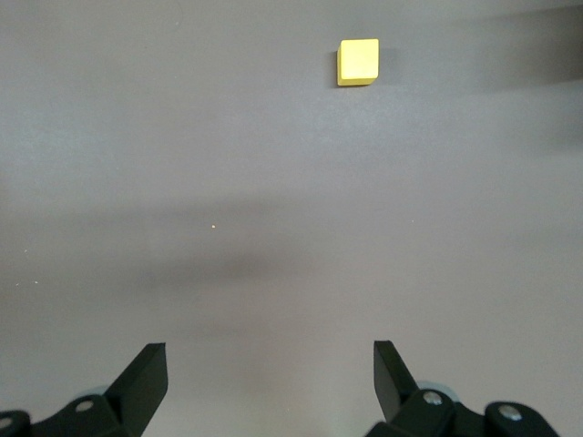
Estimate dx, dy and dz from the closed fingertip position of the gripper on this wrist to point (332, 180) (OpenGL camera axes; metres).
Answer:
(0.070, 0.120, -0.375)

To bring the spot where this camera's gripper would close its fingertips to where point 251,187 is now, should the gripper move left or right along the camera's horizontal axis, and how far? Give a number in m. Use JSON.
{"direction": "left", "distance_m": 0.054}

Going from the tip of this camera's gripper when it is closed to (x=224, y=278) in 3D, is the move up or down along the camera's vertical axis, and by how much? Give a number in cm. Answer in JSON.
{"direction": "down", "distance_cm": 3.5}

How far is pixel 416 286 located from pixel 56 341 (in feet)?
2.014

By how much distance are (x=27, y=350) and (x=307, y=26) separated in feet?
2.301

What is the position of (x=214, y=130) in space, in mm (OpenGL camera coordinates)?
(-119, 134, -528)

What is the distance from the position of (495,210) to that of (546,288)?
15.8cm

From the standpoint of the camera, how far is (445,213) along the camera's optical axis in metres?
0.544

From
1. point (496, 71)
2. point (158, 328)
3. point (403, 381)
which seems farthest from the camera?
point (158, 328)

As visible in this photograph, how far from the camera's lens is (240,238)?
1.832 ft

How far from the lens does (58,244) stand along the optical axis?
1.856 ft

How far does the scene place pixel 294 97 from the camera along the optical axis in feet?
1.698

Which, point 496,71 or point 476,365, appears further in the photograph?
point 476,365

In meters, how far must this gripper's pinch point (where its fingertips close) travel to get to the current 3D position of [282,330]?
0.441

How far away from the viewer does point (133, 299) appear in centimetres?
58.2

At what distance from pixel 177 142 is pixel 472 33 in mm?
457

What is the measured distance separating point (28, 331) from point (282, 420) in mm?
463

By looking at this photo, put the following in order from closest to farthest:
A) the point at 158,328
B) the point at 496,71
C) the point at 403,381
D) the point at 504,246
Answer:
the point at 403,381
the point at 496,71
the point at 504,246
the point at 158,328

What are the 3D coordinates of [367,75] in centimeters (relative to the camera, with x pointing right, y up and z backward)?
(9.9, 19.4, -47.0)

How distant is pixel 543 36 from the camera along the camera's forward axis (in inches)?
19.49

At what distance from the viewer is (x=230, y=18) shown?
50.0cm

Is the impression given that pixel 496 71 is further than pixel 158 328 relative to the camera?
No

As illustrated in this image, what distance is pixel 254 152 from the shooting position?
0.533 meters

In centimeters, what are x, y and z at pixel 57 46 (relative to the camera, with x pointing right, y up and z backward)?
(-34.5, 25.3, -51.0)

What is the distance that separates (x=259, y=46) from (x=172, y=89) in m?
0.142

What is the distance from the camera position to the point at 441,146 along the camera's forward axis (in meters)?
0.526

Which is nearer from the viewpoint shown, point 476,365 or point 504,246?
point 504,246
